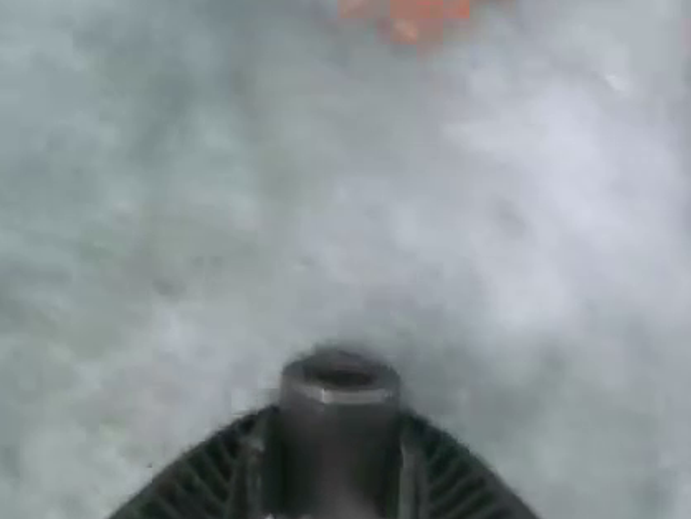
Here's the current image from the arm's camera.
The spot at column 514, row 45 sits 0.11 metres from the camera.
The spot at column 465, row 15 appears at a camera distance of 0.11 metres.
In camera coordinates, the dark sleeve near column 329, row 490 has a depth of 0.11 metres.
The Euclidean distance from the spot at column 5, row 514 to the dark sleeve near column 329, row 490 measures 0.06 metres.
